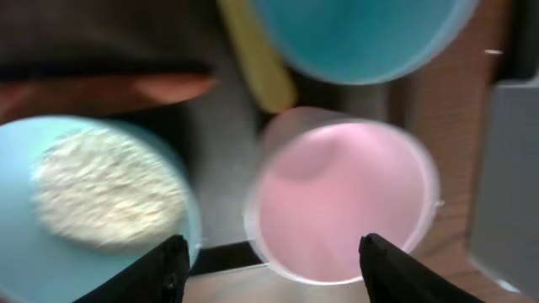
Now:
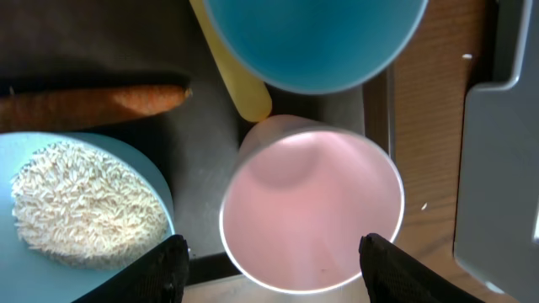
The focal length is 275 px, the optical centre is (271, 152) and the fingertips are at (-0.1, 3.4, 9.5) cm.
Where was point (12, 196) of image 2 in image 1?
[31, 181]
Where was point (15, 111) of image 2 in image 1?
[42, 95]
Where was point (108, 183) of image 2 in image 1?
[128, 171]
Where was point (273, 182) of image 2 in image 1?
[293, 175]
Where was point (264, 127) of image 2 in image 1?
[288, 119]
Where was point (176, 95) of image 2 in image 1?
[198, 84]
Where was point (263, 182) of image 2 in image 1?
[284, 175]
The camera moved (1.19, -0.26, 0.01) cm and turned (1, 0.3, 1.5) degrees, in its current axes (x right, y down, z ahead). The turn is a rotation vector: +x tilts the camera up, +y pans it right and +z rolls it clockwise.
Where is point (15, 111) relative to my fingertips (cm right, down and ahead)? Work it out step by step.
Same point in image 1: (42, 95)
Lens distortion: small
With the camera's turn undone = (42, 95) rotated by (-1, -0.3, -1.5) degrees = (39, 106)
Parallax in x = 39 − 15 = 24 px
Pixels from centre = 39 − 271 = -232 px
Depth = (focal length × move right − pixels from centre × move ahead) ÷ parallax = (275 × 1.19 − (-232) × 0.01) ÷ 24 = (327.25 − (-2.32)) ÷ 24 = 329.57 ÷ 24 = 13.7 cm
Right of the camera ≈ -13.0 cm
Down from the camera ≈ -2.1 cm
Offset = (right, down, depth) − fingertips = (-13.0, -2.1, 13.7) − (-0.1, 3.4, 9.5) = (-12.9, -5.5, 4.2) cm
Between the fingers? no
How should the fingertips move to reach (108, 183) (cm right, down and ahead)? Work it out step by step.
Same point in image 1: (128, 171)
Lens distortion: small
With the camera's turn undone = (128, 171) rotated by (-1, -0.3, -1.5) degrees = (127, 180)
Parallax in x = 127 − 108 = 19 px
Pixels from centre = 127 − 271 = -144 px
Depth = (focal length × move right − pixels from centre × move ahead) ÷ parallax = (275 × 1.19 − (-144) × 0.01) ÷ 19 = (327.25 − (-1.44)) ÷ 19 = 328.69 ÷ 19 = 17.3 cm
Right of the camera ≈ -10.4 cm
Down from the camera ≈ 2.0 cm
Offset = (right, down, depth) − fingertips = (-10.4, 2.0, 17.3) − (-0.1, 3.4, 9.5) = (-10.3, -1.4, 7.8) cm
Between the fingers? no
